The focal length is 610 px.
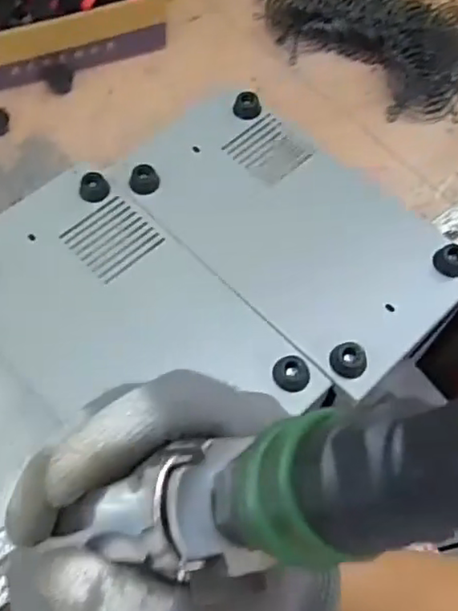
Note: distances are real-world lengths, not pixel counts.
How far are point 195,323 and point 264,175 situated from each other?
0.151m

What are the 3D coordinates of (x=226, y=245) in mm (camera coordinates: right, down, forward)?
(-2, -47, 481)

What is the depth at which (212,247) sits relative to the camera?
477 mm

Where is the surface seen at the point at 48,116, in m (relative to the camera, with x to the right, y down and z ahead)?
(-0.162, -0.169, 0.545)

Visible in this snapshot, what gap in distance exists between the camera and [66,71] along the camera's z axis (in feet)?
1.829

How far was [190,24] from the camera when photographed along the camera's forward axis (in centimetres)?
61.0

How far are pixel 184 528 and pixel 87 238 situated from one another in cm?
37.3

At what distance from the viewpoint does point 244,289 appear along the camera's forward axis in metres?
0.462

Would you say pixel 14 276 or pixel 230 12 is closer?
pixel 14 276

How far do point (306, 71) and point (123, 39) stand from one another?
170mm

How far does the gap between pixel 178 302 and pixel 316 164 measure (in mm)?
182

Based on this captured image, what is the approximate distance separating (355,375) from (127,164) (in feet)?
0.831

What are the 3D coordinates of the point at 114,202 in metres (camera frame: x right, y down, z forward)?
(-0.092, -0.082, 0.489)

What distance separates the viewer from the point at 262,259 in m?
0.478

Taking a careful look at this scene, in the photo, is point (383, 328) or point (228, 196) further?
point (228, 196)

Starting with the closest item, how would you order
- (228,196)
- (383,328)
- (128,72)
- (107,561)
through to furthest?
1. (107,561)
2. (383,328)
3. (228,196)
4. (128,72)

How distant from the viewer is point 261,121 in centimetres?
52.9

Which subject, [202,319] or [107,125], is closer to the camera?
[202,319]

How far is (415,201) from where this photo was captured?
0.524 meters

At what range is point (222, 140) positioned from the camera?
52.8 centimetres

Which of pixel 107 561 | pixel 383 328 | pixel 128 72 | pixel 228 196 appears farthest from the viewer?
pixel 128 72

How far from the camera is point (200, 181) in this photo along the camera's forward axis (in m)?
0.505

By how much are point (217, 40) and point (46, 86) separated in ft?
0.560
